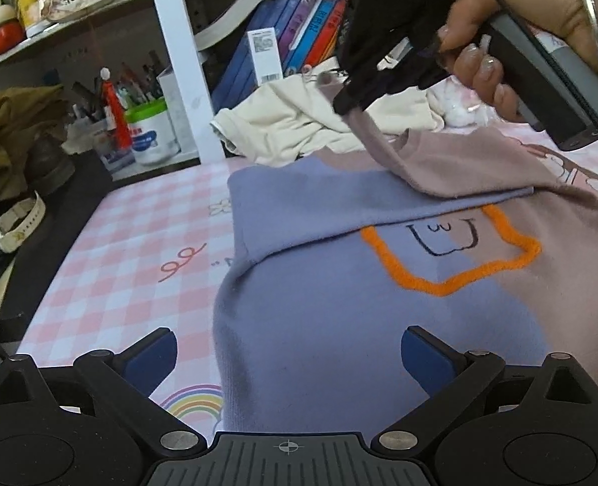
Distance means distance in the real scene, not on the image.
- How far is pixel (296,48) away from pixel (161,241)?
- Just about 15.7 inches.
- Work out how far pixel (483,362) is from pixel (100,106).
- They're about 31.0 inches apart.
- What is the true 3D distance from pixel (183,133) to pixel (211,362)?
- About 18.8 inches, straight-line.
